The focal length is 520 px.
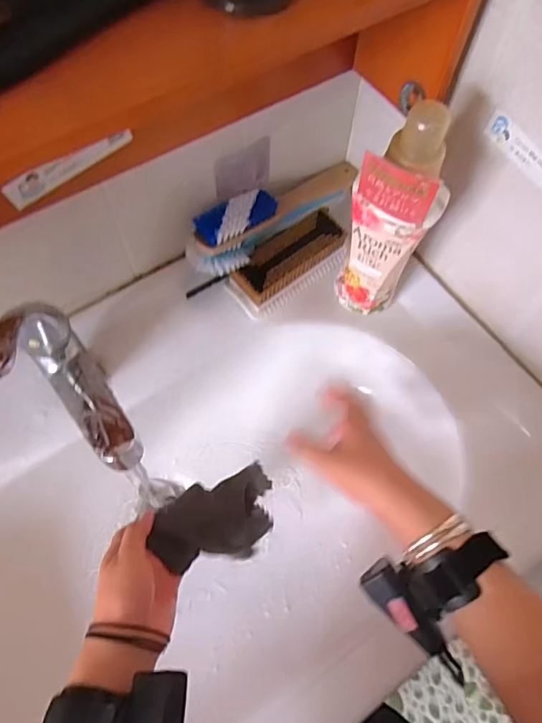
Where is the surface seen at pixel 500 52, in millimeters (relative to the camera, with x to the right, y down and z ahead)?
(180, -242, 405)

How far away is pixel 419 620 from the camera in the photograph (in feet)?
1.23

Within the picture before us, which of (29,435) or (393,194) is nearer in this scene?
(393,194)

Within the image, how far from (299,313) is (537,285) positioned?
0.833ft

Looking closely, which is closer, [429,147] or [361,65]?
[429,147]

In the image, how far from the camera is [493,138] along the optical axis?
450 millimetres

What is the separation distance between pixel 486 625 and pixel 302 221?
17.48 inches

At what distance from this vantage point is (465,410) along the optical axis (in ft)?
1.81

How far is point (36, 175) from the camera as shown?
0.39 m

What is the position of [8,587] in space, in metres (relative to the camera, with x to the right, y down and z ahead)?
(-0.261, 0.225, 0.513)

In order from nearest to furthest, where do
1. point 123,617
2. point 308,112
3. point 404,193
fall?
point 123,617, point 404,193, point 308,112

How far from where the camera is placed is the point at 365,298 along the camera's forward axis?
0.57 meters

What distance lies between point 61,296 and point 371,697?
47.5 centimetres

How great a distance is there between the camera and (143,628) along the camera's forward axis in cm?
38.4

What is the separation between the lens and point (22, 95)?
27.8 centimetres

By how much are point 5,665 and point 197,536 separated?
0.758 feet

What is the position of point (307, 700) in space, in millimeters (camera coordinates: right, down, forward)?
(33, 304, 464)

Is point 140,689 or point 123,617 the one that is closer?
point 140,689

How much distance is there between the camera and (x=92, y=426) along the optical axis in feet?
1.36

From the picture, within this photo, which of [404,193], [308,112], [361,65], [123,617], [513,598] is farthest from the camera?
[308,112]

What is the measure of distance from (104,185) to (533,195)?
14.60 inches

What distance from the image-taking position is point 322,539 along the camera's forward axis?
1.931 ft

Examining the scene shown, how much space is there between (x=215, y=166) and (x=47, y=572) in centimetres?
45.2
